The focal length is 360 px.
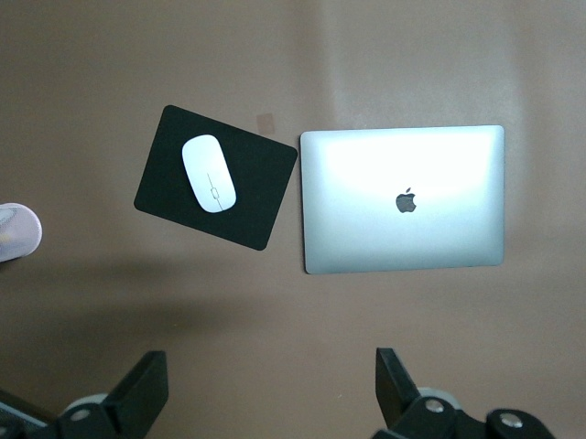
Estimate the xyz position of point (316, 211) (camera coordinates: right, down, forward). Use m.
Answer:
(0.030, -0.017, 0.525)

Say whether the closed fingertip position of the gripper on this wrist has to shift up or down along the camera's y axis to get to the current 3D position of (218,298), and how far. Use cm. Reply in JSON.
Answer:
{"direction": "down", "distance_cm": 5.3}

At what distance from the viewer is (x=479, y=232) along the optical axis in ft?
1.75

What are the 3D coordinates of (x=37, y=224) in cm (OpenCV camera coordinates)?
(-38.4, 0.2, 52.4)

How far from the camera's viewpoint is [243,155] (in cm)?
52.1

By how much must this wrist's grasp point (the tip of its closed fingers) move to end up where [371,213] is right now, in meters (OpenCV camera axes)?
(0.122, -0.077, 0.362)

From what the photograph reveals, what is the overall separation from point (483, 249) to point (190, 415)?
52.6 centimetres

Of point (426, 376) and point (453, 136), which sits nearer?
point (453, 136)

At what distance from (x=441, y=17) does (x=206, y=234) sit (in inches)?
18.41

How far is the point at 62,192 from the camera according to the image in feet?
1.72

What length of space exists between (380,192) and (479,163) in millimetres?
154

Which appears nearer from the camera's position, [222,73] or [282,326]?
[222,73]

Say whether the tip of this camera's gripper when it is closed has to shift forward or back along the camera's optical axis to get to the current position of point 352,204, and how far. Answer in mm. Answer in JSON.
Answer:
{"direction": "forward", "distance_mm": 360}

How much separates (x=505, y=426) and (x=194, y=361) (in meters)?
0.53

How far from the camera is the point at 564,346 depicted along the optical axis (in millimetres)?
560

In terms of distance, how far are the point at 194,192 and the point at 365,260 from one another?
0.886ft

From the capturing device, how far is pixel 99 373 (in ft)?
1.81

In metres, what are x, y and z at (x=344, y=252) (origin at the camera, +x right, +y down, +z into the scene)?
(0.073, 0.044, 0.532)

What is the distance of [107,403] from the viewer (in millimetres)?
113

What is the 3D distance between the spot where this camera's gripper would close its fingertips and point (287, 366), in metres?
0.42

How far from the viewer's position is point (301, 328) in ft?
1.80

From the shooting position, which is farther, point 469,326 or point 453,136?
point 469,326

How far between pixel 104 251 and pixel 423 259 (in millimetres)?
481

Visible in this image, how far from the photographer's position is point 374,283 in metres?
0.55

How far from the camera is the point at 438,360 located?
0.56 meters
